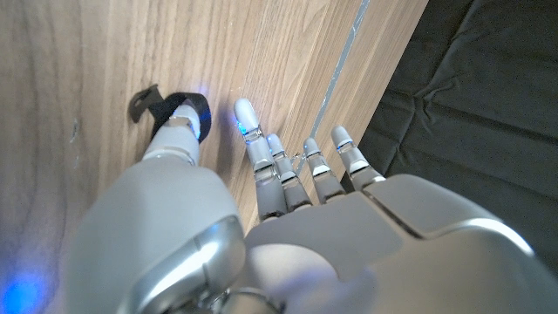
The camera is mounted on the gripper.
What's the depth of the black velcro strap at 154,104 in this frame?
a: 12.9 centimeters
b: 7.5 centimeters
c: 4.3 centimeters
a

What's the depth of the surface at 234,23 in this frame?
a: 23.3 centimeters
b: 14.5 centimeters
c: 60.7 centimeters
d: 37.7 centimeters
b

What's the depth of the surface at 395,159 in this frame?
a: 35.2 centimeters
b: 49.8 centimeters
b

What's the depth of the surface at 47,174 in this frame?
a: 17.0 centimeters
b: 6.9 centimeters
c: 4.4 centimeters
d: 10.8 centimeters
d

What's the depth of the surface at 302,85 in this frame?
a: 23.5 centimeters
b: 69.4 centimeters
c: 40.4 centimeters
a

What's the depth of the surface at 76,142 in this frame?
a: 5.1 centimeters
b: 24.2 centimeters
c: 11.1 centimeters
c

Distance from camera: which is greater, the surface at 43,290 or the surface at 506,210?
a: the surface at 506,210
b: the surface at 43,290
a

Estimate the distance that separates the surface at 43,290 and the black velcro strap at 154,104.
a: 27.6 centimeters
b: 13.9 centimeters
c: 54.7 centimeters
b

